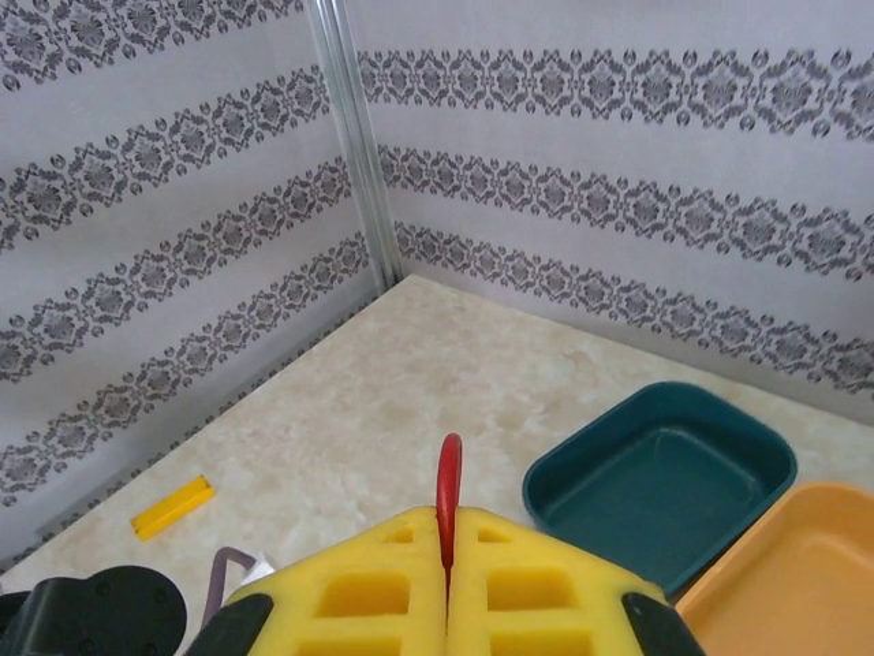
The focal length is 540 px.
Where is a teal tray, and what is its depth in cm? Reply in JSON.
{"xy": [656, 479], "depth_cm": 56.8}
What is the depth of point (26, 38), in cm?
51.6
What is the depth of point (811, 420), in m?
0.598
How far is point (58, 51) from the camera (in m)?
0.536
